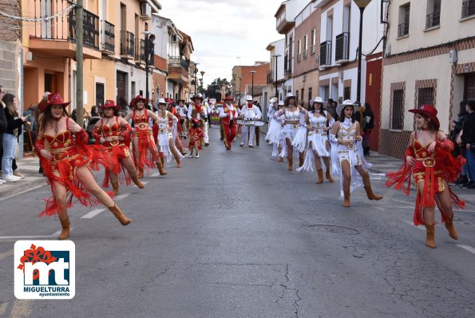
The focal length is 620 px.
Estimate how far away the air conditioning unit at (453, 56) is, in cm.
1695.3
